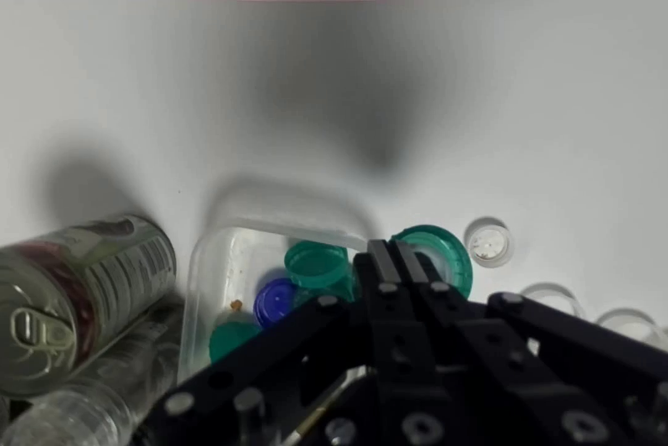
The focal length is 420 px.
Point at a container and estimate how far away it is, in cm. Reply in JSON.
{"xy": [39, 299], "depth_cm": 19.9}
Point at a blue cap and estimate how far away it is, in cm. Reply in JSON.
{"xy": [273, 304], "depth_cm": 28.1}
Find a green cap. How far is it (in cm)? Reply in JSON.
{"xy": [314, 261], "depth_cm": 26.5}
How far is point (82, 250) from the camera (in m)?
0.225
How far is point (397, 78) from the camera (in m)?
0.256
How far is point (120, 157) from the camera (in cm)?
29.1
